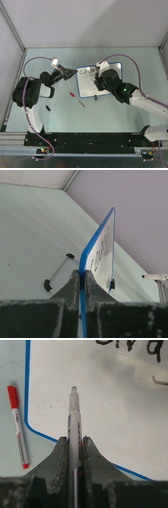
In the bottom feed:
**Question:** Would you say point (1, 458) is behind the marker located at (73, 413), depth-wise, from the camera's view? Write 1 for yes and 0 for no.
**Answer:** 1

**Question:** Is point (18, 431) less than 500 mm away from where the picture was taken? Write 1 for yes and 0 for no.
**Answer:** 1

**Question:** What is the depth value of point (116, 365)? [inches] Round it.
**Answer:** ~8 in

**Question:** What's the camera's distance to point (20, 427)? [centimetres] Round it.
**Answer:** ~34 cm

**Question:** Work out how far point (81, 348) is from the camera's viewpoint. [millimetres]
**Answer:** ~216 mm

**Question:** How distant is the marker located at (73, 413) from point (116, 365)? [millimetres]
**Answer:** ~90 mm

